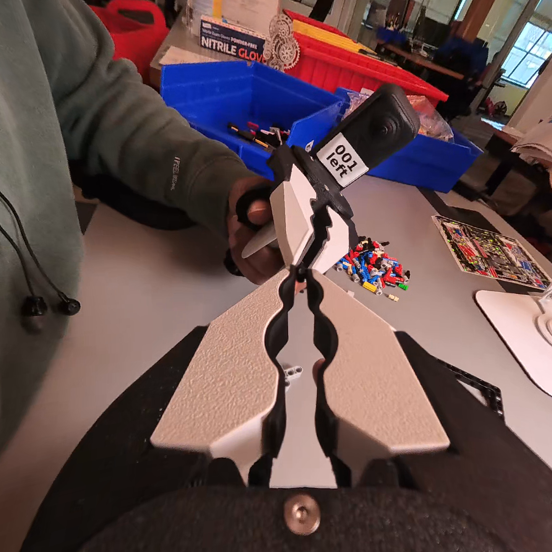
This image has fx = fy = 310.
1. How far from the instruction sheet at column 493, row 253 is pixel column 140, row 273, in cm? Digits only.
56.3
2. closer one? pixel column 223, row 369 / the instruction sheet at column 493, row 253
pixel column 223, row 369
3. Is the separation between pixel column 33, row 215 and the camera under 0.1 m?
No
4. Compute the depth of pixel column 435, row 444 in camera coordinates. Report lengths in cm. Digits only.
5.8
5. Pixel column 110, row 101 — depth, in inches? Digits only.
13.5
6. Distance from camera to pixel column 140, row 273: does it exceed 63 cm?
No
